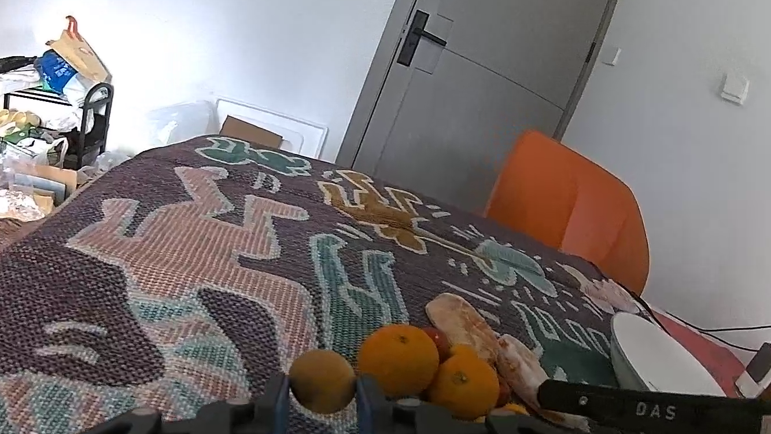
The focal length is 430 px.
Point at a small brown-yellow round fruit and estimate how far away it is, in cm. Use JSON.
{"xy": [322, 379], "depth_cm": 13.9}
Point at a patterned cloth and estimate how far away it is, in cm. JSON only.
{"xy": [209, 261], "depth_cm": 26.6}
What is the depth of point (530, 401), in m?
0.240
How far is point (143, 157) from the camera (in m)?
0.382
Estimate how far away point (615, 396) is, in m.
0.170
